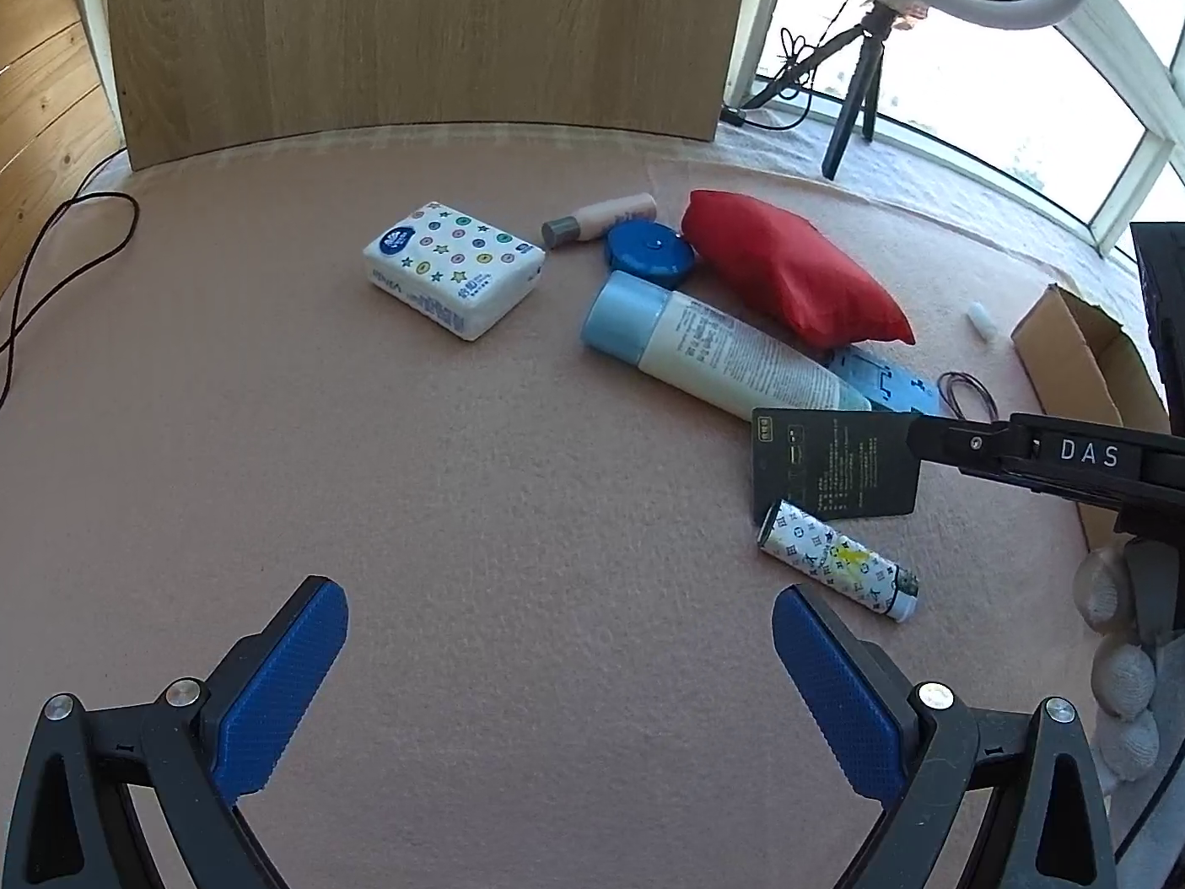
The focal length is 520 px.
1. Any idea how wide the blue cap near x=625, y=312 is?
1.1 inches.
